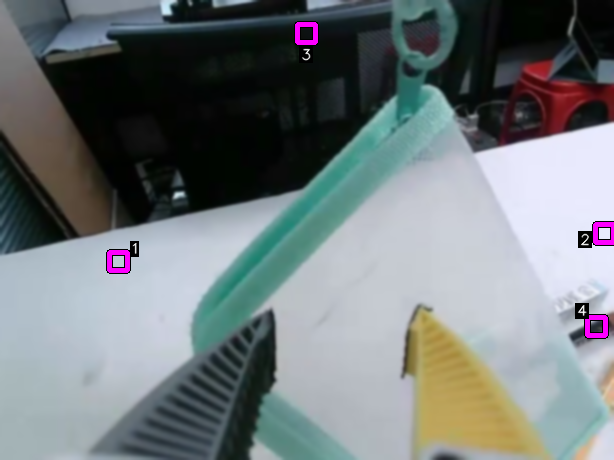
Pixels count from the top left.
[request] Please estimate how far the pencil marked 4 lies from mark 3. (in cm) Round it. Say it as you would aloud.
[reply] Thirty-nine centimetres.
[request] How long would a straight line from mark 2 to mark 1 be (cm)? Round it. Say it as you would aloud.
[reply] Forty-eight centimetres.
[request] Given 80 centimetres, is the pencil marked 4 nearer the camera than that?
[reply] Yep.
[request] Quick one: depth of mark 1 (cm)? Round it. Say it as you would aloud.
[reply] Forty-six centimetres.
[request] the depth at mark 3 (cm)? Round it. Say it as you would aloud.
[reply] Forty-nine centimetres.
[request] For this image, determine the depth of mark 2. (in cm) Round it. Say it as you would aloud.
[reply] Forty-three centimetres.
